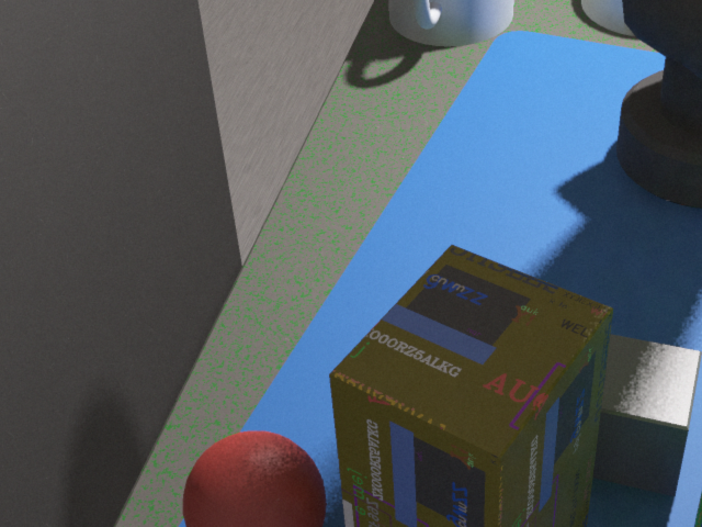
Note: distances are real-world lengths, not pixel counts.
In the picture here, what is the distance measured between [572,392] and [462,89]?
0.37 metres

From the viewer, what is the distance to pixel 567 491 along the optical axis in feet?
1.40

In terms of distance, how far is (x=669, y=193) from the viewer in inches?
24.31

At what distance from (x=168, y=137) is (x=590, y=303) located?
0.84m

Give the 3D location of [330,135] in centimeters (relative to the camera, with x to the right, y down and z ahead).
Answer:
(-1.2, -7.7, 69.5)

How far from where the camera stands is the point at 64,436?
1.03m

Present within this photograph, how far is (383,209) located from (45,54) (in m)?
0.40

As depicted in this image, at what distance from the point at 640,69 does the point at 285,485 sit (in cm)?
40.8

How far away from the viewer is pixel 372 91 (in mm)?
728

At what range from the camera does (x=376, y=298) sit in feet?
1.91

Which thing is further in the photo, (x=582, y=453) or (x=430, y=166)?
(x=430, y=166)

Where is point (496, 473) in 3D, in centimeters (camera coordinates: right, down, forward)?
(4.4, 6.4, 35.2)

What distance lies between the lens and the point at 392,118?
0.70 metres

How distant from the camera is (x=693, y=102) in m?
0.60

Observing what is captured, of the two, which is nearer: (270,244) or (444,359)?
(444,359)

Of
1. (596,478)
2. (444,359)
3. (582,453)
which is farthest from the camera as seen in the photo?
(596,478)

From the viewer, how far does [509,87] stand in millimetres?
718

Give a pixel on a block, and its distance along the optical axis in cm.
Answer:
[645, 414], 45.9 cm
